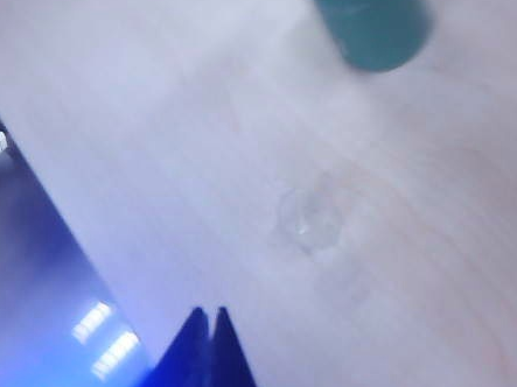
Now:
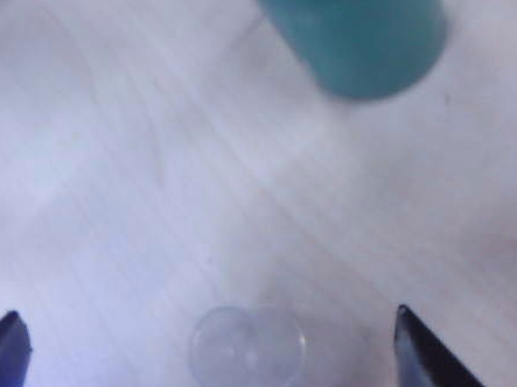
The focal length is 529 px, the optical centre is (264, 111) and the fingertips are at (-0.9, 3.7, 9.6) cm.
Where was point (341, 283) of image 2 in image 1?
[366, 183]
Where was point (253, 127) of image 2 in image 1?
[301, 89]
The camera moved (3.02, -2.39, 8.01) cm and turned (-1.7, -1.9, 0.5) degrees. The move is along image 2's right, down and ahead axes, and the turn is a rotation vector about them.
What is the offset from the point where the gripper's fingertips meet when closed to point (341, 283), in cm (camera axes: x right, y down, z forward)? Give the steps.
In image 1: (366, 183)
Lens distortion: small
Corrected for the turn = (366, 183) rotated by (1.7, 1.9, -0.5) degrees = (384, 167)
Parallax in y = 167 − 283 = -116 px
Pixels from centre = 167 − 111 = 56 px
Depth = (focal length × move down − pixels from centre × move ahead) / parallax = (529 × (-2.39) − 56 × 8.01) / (-116) = (-1264.31 − 448.56) / (-116) = -1712.87 / (-116) = 14.8 cm
Right of the camera = (x − centre x) × depth / focal length = (341 − 264) × 14.8 / 529 = 2.2 cm
Down from the camera = (y − centre y) × depth / focal length = (283 − 111) × 14.8 / 529 = 4.8 cm
Offset = (right, down, depth) − fingertips = (2.2, 4.8, 14.8) − (-0.9, 3.7, 9.6) = (3.1, 1.1, 5.2) cm
Between the fingers? no
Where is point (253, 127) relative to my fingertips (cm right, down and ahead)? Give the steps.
In image 1: (301, 89)
Lens distortion: small
Corrected for the turn = (301, 89) rotated by (1.7, 1.9, -0.5) degrees = (318, 73)
Parallax in x = 318 − 253 = 65 px
Pixels from centre = 318 − 264 = 54 px
Depth = (focal length × move right − pixels from centre × move ahead) / parallax = (529 × 3.02 − 54 × 8.01) / 65 = (1597.58 − 432.54) / 65 = 1165.04 / 65 = 17.9 cm
Right of the camera = (x − centre x) × depth / focal length = (253 − 264) × 17.9 / 529 = -0.4 cm
Down from the camera = (y − centre y) × depth / focal length = (127 − 111) × 17.9 / 529 = 0.5 cm
Offset = (right, down, depth) − fingertips = (-0.4, 0.5, 17.9) − (-0.9, 3.7, 9.6) = (0.5, -3.2, 8.3) cm
Between the fingers? no
